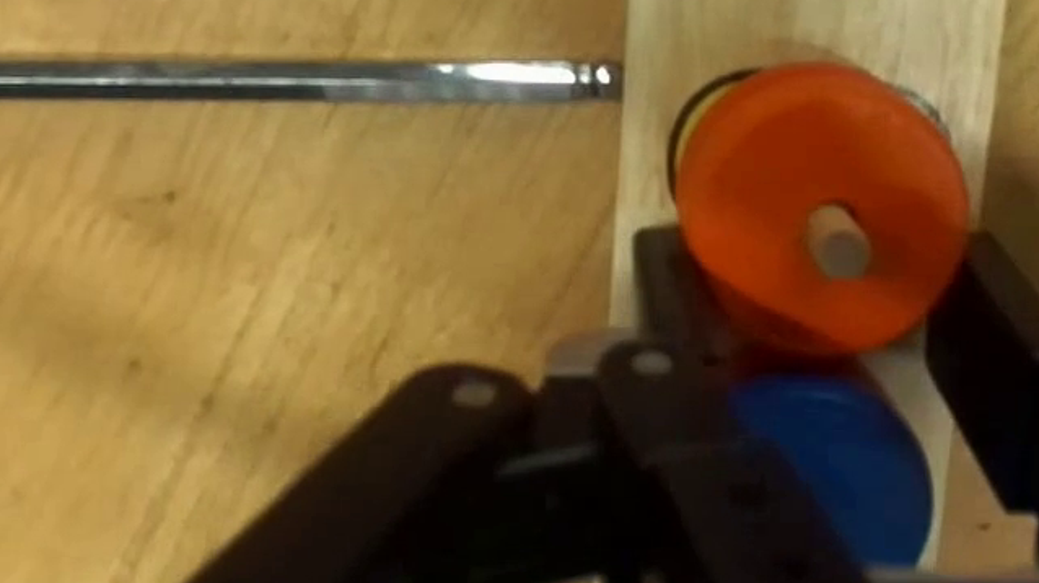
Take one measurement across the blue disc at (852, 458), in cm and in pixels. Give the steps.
Physical size ≈ 2.9 cm
Endpoints: (779, 373), (926, 543)
Size in pixels = √((926 − 779)² + (543 − 373)²) = 225 px
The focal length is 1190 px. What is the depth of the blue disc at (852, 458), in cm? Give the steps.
Depth = focal length × physical size ÷ size in pixels = 1190 × 2.9 ÷ 225 = 15.3 cm
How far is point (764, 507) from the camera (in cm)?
9.5
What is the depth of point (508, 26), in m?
0.180
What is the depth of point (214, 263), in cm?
18.8
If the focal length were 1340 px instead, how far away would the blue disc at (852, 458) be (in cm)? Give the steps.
Depth = focal length × physical size ÷ size in pixels = 1340 × 2.9 ÷ 225 = 17.3 cm
